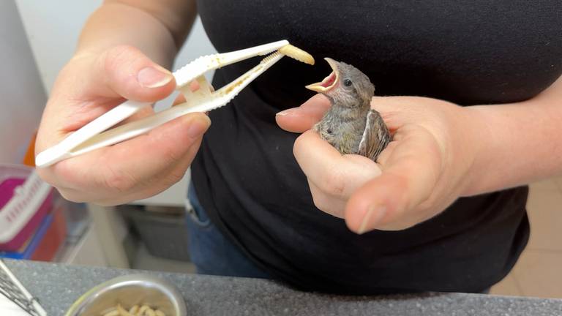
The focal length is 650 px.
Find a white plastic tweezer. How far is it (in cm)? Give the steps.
Location: (147, 123)
Edge pixels: (35, 163), (287, 42)
Size in pixels = sqrt((287 - 35)**2 + (163 - 42)**2) = 280 px
True size ~ 12.5 cm
Depth = focal length * true size / size in pixels = 650 * 12.5 / 280 = 29.0 cm
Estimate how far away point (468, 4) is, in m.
0.315
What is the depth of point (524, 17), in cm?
31.4
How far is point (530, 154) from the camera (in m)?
0.331
